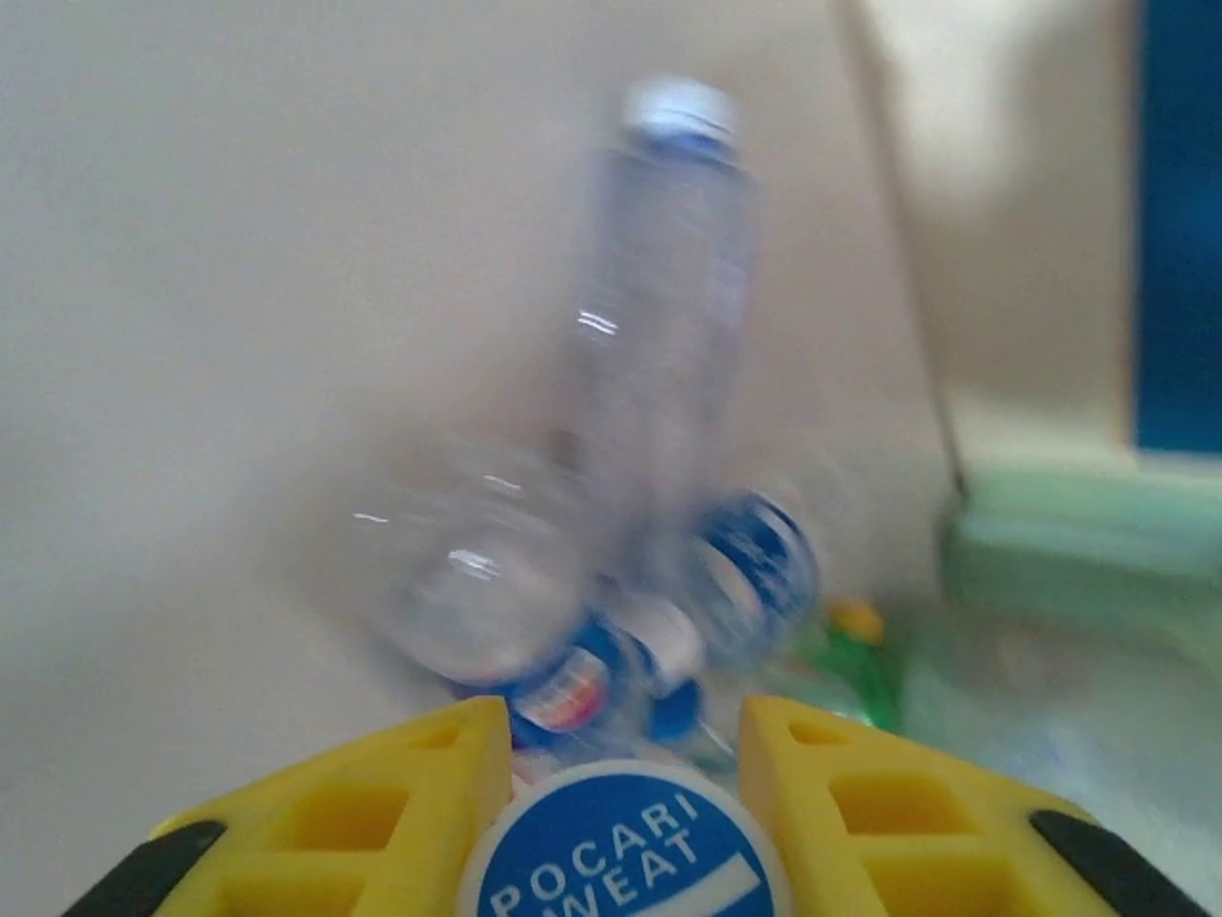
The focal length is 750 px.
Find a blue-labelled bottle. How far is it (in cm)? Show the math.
Location: (621, 872)
Edges: (485, 838), (755, 838)
Apparent size = 755 - 485 = 270 px
True size ≈ 2.2 cm
Depth = focal length · true size / apparent size = 750 · 2.2 / 270 = 6.1 cm
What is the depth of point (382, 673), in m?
0.233
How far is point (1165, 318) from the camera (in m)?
0.482
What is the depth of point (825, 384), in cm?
44.3
